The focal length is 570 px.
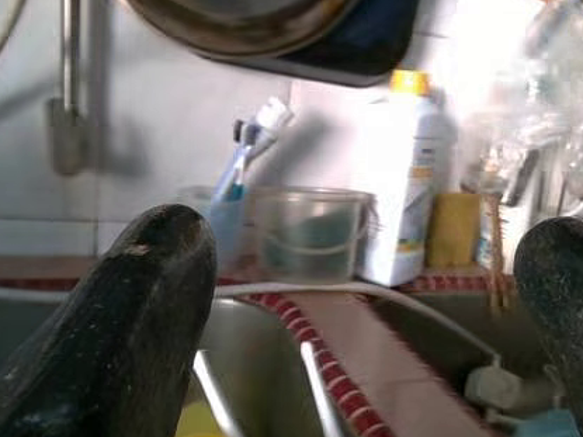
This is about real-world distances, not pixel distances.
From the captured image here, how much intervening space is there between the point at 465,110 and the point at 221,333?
0.390 metres

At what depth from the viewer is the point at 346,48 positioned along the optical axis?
570 millimetres

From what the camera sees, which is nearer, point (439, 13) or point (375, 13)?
point (375, 13)

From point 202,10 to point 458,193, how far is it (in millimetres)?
367

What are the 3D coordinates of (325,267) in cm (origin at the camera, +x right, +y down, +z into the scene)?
(3.3, 4.6, 55.0)

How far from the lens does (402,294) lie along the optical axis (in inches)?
23.39

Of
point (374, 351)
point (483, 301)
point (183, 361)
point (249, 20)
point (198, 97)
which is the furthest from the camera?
point (483, 301)

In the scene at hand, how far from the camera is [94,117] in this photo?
0.557 m

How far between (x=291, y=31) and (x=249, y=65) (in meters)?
0.065

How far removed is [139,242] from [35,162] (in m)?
0.523

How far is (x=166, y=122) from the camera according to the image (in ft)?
1.900

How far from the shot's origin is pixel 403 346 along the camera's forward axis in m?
0.474

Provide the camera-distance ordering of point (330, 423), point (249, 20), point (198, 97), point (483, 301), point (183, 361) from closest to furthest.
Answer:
point (183, 361), point (330, 423), point (249, 20), point (198, 97), point (483, 301)

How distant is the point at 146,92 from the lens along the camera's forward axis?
0.565 m

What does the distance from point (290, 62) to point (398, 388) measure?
13.23 inches

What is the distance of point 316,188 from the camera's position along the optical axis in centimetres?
62.6

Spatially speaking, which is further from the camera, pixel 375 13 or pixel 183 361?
pixel 375 13

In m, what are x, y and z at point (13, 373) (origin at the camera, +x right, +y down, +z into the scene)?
(-0.029, 0.016, 0.063)

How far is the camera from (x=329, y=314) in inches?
20.45

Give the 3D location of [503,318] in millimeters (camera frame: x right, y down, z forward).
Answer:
(255, 119, 671)

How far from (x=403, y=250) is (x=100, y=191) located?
1.036ft

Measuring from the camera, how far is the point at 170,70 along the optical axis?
0.567m

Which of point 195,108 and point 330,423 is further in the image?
point 195,108
